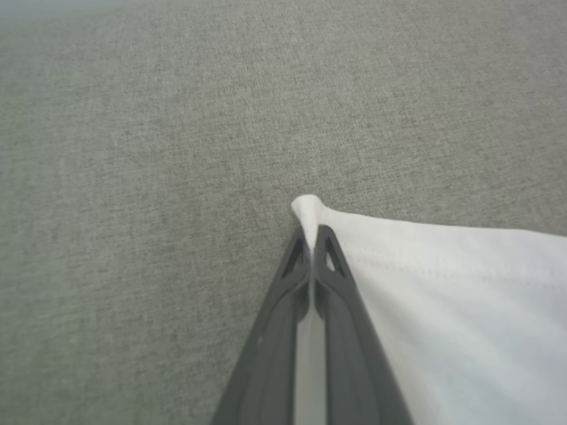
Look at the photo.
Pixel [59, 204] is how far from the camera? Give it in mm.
102 mm.
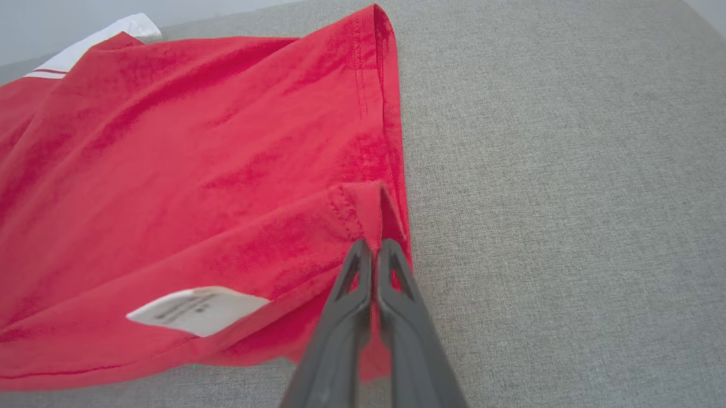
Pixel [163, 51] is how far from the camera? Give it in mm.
273 mm.
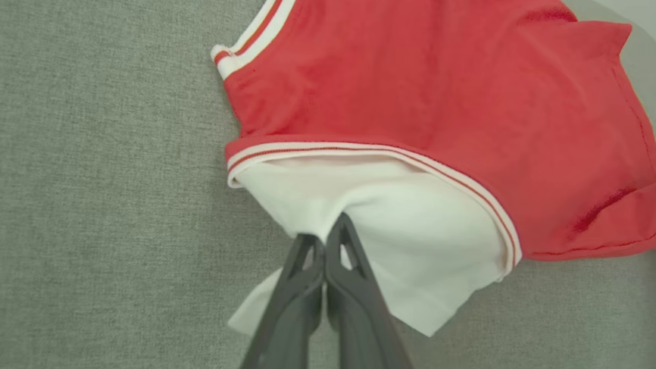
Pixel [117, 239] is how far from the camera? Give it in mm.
154 mm.
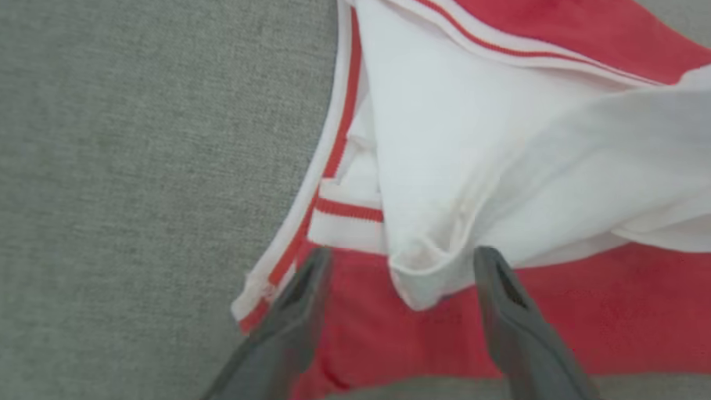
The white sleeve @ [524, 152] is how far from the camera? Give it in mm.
101 mm.
